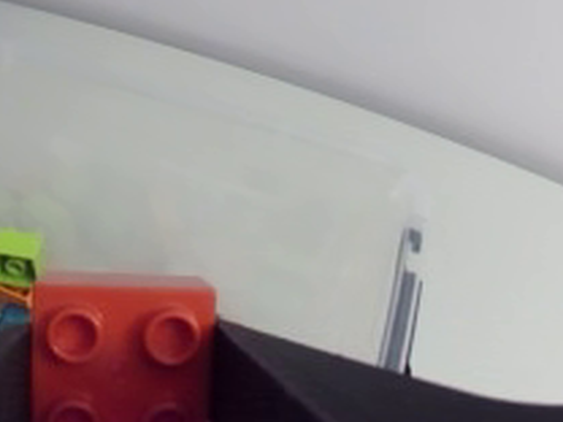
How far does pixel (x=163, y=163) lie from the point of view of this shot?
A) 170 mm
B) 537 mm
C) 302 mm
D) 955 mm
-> C
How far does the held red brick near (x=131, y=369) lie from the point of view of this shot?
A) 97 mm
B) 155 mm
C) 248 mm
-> A
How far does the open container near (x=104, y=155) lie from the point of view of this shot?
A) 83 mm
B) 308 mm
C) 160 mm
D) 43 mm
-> B
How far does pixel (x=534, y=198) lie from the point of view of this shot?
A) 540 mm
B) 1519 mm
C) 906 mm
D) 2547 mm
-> A
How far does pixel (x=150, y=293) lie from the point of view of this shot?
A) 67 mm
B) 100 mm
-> B
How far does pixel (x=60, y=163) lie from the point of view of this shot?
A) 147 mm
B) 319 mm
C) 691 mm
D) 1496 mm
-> B
